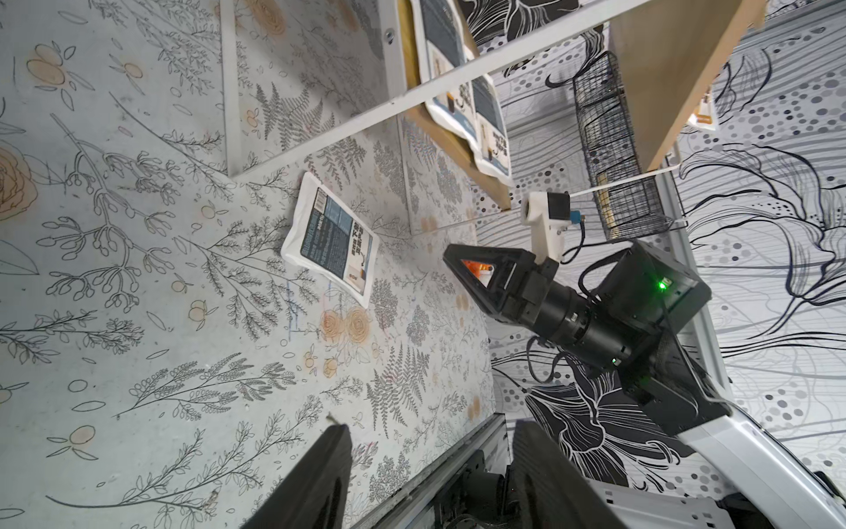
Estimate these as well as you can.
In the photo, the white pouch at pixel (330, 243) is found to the left of the gripper.
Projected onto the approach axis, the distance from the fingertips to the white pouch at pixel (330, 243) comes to twenty-two centimetres.
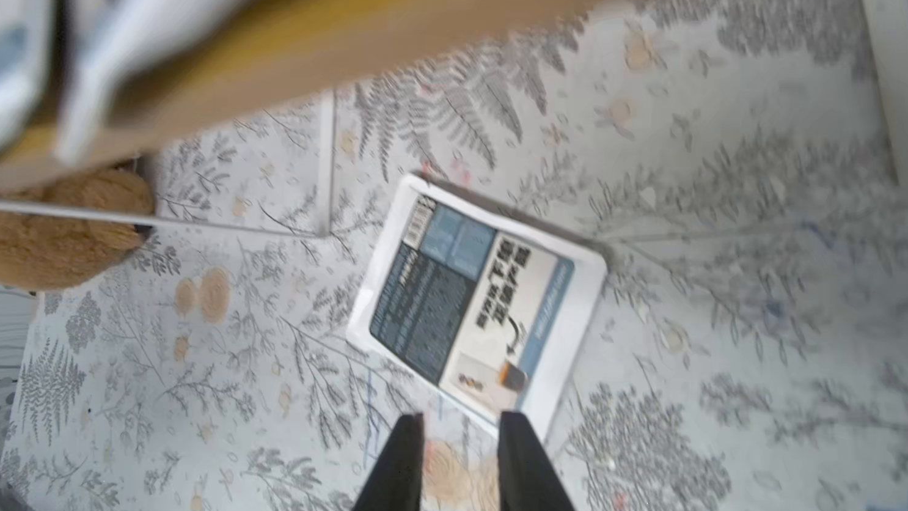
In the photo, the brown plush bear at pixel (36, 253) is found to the left of the gripper.
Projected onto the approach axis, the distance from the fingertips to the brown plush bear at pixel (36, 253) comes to twenty-one centimetres.
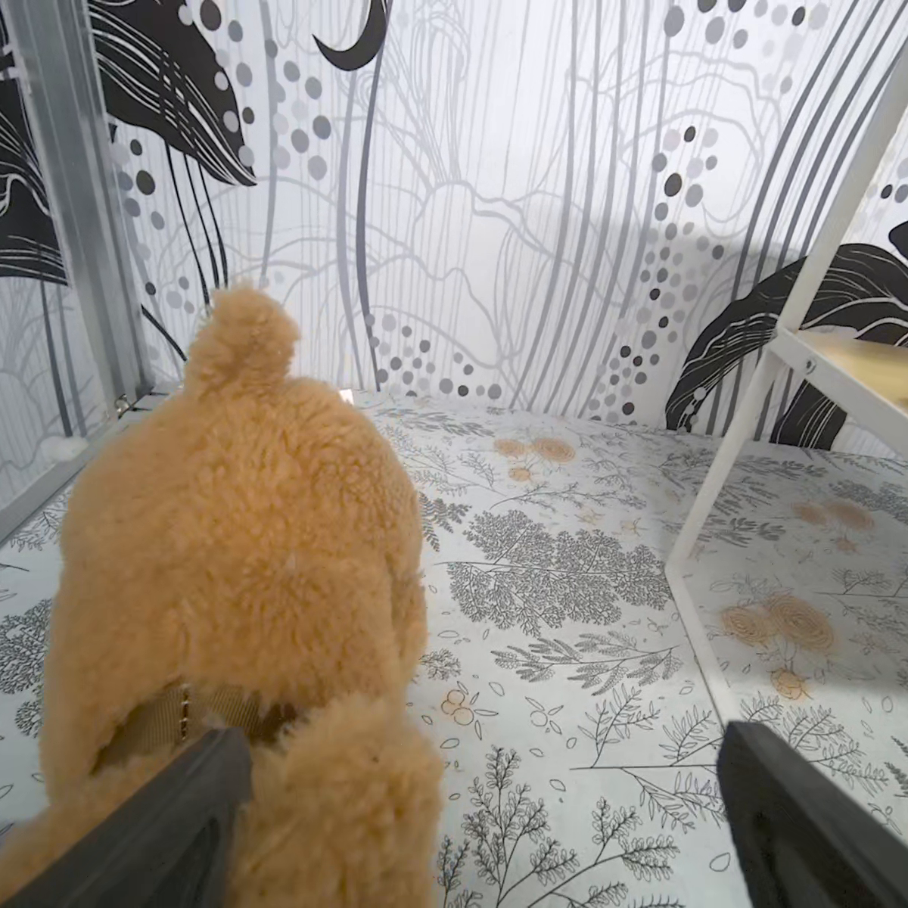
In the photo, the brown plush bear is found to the left of the gripper.
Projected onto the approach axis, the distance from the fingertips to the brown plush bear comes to four centimetres.
